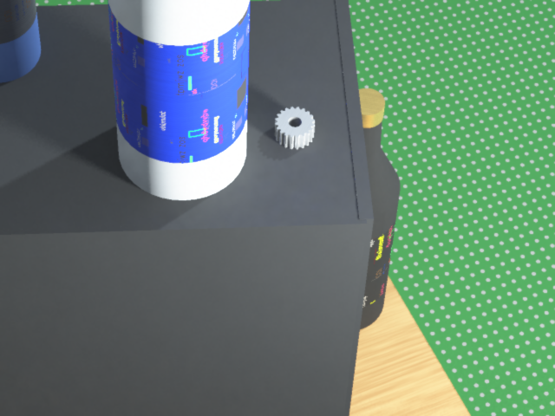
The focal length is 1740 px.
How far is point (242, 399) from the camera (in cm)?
134.2
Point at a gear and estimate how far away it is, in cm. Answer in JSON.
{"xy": [294, 127], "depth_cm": 119.6}
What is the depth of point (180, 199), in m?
1.172
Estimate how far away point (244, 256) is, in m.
1.187
